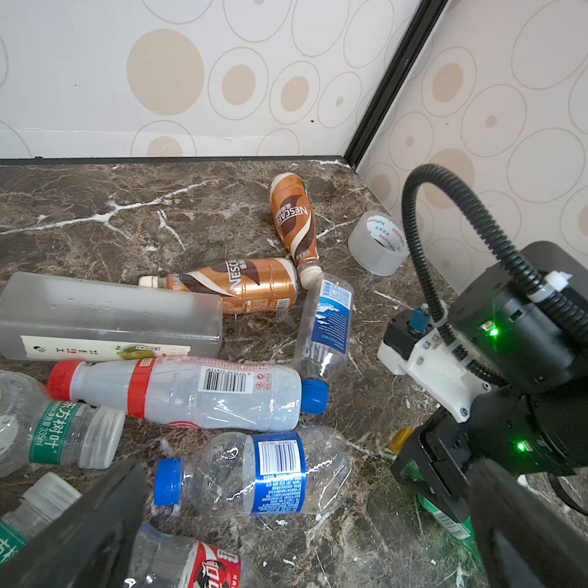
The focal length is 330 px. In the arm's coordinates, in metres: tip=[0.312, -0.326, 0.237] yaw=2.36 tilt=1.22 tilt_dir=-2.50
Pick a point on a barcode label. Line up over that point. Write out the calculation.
Barcode label: at (281, 460)
Where the gripper would land: (198, 552)
Error right in the picture ≈ 0.053 m
Error up in the picture ≈ 0.056 m
Picture right, in the arm's axes = (cos(yaw), sin(yaw)) = (cos(2.36), sin(2.36)) = (-0.710, 0.704)
Picture up, in the arm's axes = (-sin(yaw), cos(yaw)) = (-0.704, -0.710)
Move = error right × picture right + error up × picture up = 0.053 × (-0.710, 0.704) + 0.056 × (-0.704, -0.710) = (-0.077, -0.002) m
Goal = tip + move = (0.312, -0.326) + (-0.077, -0.002) = (0.235, -0.328) m
Distance to move = √((-0.077)² + (-0.002)²) = 0.077 m
Lined up already (within 0.02 m)? 0.077 ≥ 0.02, so no
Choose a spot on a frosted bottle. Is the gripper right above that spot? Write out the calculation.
Frosted bottle: at (52, 317)
Where the gripper would land: (198, 552)
Error right in the picture ≈ -0.142 m
Error up in the picture ≈ 0.137 m
Picture right, in the arm's axes = (cos(yaw), sin(yaw)) = (cos(2.36), sin(2.36)) = (-0.710, 0.704)
Picture up, in the arm's axes = (-sin(yaw), cos(yaw)) = (-0.704, -0.710)
Move = error right × picture right + error up × picture up = -0.142 × (-0.710, 0.704) + 0.137 × (-0.704, -0.710) = (0.004, -0.197) m
Goal = tip + move = (0.312, -0.326) + (0.004, -0.197) = (0.316, -0.523) m
Distance to move = √(0.004² + (-0.197)²) = 0.197 m
Lined up (within 0.02 m)? 0.197 ≥ 0.02, so no
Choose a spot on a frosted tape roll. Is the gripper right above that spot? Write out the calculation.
Frosted tape roll: at (379, 250)
Where the gripper would land: (198, 552)
Error right in the picture ≈ 0.202 m
Error up in the picture ≈ 0.361 m
Picture right, in the arm's axes = (cos(yaw), sin(yaw)) = (cos(2.36), sin(2.36)) = (-0.710, 0.704)
Picture up, in the arm's axes = (-sin(yaw), cos(yaw)) = (-0.704, -0.710)
Move = error right × picture right + error up × picture up = 0.202 × (-0.710, 0.704) + 0.361 × (-0.704, -0.710) = (-0.398, -0.114) m
Goal = tip + move = (0.312, -0.326) + (-0.398, -0.114) = (-0.086, -0.440) m
Distance to move = √((-0.398)² + (-0.114)²) = 0.414 m
Lined up (within 0.02 m)? 0.414 ≥ 0.02, so no
